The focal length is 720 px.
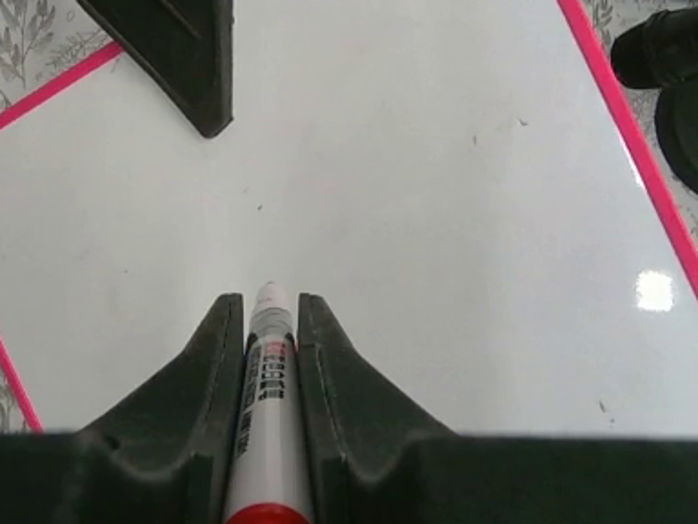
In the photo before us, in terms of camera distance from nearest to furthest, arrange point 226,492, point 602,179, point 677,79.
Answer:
point 226,492
point 602,179
point 677,79

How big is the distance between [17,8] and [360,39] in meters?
0.301

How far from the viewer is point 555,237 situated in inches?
9.60

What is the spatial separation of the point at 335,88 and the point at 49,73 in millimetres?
265

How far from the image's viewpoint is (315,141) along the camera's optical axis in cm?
25.6

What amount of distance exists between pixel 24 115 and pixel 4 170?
0.082 ft

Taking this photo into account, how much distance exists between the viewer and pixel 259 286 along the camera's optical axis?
0.890 ft

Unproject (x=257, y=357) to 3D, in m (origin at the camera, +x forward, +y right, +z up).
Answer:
(0.121, -0.016, -0.016)

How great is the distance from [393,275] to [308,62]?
8.2 cm

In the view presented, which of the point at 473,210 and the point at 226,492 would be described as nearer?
the point at 226,492

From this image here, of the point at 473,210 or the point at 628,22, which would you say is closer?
the point at 473,210

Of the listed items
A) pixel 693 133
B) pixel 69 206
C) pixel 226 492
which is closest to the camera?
pixel 226 492

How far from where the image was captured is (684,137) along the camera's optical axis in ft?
1.719

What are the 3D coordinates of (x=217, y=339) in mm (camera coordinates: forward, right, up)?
(118, -22, -13)

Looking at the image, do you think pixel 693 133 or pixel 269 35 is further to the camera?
pixel 693 133

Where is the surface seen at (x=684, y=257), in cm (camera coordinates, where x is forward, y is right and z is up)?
(23.7, 10.6, 0.2)

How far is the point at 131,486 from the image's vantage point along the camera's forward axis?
4.3 cm

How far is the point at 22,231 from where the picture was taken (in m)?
0.289

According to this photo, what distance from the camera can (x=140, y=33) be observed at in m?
0.255

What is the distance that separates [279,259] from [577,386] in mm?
112

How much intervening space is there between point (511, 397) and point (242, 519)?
191mm

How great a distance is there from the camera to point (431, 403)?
0.262m

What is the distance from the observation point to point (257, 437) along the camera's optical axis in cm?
9.3
